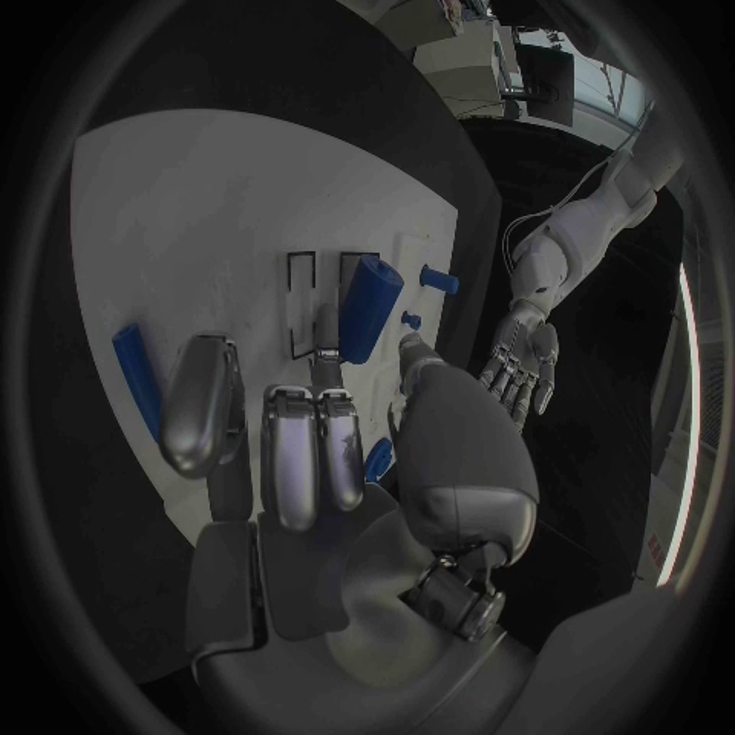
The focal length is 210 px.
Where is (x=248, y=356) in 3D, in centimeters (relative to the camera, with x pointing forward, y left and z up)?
(11.9, 7.2, 0.5)

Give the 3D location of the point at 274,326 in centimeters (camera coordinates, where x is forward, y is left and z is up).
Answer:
(12.6, 5.7, 2.0)

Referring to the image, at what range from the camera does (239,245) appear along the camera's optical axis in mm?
94

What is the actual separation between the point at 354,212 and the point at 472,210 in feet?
1.010

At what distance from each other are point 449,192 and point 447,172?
0.078 feet

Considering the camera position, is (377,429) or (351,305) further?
(377,429)

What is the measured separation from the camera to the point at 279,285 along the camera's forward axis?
0.392ft

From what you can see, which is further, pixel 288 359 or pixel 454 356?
pixel 454 356

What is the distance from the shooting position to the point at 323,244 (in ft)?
0.436

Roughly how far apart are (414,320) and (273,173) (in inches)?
6.87

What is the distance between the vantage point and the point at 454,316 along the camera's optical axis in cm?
38.8

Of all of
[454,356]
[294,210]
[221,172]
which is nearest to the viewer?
[221,172]

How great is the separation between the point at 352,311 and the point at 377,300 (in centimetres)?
1.8

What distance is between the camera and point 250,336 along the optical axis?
4.55 inches

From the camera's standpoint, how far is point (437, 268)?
26.4 centimetres

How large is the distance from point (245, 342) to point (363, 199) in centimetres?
12.3

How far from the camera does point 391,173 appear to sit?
0.155 metres

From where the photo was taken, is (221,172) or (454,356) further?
(454,356)

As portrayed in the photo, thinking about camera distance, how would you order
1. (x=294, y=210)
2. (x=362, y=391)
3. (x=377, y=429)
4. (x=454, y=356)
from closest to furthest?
(x=294, y=210) < (x=362, y=391) < (x=377, y=429) < (x=454, y=356)

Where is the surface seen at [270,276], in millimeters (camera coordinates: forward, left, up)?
(113, 56, 44)

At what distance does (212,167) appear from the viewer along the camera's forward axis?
0.068m

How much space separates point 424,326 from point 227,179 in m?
0.269

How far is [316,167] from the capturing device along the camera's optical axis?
0.356ft
